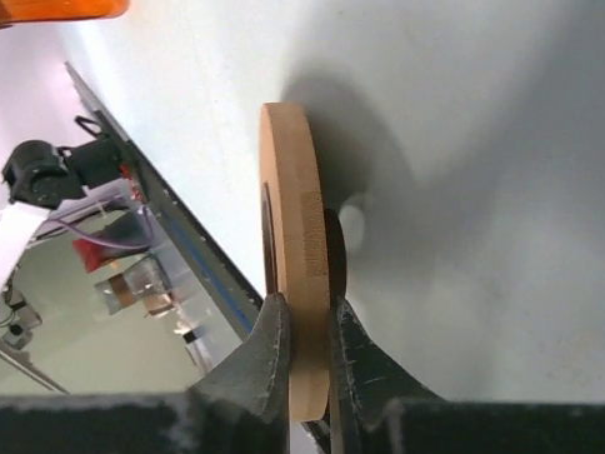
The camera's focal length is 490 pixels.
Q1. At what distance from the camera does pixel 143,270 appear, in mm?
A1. ~1050 millimeters

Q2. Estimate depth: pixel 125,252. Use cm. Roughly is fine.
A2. ~102 centimeters

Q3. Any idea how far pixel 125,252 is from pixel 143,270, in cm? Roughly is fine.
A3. ~6 centimeters

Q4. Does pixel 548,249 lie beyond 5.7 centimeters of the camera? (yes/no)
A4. yes

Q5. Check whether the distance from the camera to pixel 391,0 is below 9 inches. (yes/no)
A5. yes

